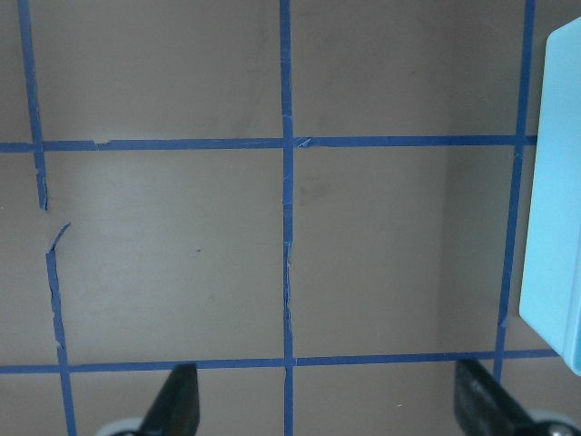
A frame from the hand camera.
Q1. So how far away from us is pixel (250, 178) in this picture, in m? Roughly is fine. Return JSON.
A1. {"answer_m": 0.43}

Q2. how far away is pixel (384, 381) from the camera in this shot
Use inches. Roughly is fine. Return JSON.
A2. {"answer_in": 19}

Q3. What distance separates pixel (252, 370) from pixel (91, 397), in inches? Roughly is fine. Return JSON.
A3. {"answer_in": 7}

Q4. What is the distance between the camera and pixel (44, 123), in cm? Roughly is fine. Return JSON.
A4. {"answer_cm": 41}

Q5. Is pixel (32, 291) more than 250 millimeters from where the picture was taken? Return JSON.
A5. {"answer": true}

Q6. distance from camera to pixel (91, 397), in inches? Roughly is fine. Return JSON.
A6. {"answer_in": 19}

